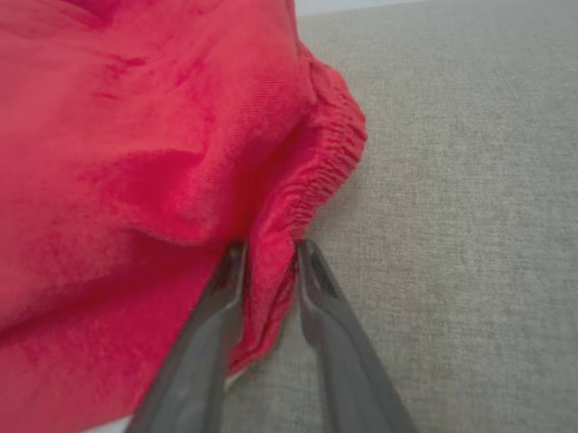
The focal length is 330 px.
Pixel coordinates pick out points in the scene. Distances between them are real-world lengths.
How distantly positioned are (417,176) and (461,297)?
0.164 feet

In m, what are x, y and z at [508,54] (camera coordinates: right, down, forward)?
(0.112, -0.083, 0.171)

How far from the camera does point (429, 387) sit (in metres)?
0.08

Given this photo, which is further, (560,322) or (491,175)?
(491,175)

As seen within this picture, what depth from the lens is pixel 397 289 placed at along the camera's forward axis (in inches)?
3.95

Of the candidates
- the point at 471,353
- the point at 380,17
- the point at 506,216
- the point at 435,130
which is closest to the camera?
the point at 471,353

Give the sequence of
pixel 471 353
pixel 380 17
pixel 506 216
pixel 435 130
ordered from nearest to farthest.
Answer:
pixel 471 353, pixel 506 216, pixel 435 130, pixel 380 17

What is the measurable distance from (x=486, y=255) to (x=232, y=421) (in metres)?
0.09

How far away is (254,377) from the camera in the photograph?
0.09m

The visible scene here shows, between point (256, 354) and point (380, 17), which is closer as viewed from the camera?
point (256, 354)

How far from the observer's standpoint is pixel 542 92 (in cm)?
14.6

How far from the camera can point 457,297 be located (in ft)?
0.31

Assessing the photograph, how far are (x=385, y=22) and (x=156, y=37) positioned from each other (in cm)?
16.8

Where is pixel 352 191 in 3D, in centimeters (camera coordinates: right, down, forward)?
(2.5, -1.0, 12.8)

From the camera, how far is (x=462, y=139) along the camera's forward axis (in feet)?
0.44

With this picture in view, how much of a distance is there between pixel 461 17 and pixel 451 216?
0.557 feet

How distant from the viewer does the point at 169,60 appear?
0.12m

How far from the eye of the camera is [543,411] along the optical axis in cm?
7.5

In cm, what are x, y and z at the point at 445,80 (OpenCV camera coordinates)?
(7.6, -6.6, 16.4)

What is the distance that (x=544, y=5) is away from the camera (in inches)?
8.24

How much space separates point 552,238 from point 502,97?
77mm

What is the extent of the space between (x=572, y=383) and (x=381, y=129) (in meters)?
0.11

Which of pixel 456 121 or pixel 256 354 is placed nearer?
pixel 256 354
